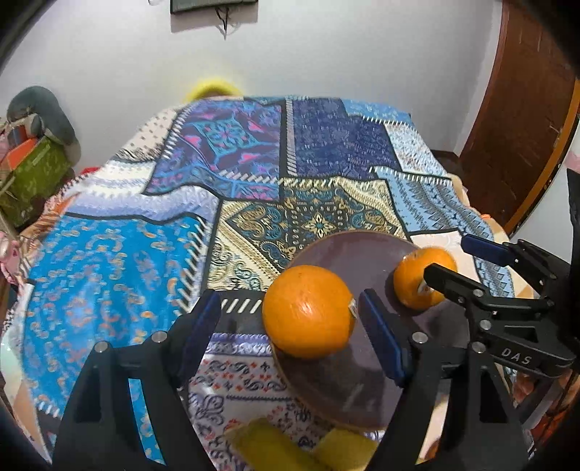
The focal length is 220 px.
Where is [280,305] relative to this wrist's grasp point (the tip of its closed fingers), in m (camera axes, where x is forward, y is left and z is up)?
(0.001, 0.006, -0.009)

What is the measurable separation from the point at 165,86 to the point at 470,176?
241.0 cm

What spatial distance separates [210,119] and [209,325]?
0.365 metres

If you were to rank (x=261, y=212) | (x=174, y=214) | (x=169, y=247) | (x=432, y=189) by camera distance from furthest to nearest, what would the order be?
(x=432, y=189)
(x=261, y=212)
(x=174, y=214)
(x=169, y=247)

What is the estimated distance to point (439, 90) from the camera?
44.56 inches

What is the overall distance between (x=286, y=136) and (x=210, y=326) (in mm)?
353

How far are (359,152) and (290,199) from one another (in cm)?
16.7

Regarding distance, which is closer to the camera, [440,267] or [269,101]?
[440,267]

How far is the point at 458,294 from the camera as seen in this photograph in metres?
0.108

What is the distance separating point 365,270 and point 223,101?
0.426 meters

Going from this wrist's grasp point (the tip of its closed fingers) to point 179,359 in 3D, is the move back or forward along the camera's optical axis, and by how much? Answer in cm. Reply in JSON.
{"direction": "back", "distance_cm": 6.6}

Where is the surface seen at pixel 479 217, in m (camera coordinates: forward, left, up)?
(0.285, -0.329, 0.028)

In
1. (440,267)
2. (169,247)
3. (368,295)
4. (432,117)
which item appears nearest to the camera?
(368,295)

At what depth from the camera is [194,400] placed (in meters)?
0.124

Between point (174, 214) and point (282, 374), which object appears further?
point (174, 214)

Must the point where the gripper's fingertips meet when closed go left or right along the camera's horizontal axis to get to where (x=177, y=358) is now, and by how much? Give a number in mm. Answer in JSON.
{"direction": "left", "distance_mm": 41}

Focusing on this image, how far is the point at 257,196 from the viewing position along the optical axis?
0.275 m

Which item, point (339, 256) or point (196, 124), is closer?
point (339, 256)

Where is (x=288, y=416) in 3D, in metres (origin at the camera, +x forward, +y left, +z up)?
(0.127, 0.002, -0.139)

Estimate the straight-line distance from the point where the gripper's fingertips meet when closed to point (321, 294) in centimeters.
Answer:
2.0

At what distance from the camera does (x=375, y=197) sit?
0.293m

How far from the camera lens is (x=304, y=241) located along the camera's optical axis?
24.5 centimetres

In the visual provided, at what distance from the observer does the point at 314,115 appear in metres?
0.413

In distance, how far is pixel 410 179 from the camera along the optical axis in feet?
1.135

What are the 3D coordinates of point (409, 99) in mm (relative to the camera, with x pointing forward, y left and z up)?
(1185, -826, 929)

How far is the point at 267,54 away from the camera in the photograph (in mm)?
844

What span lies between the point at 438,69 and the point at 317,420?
1.866 m
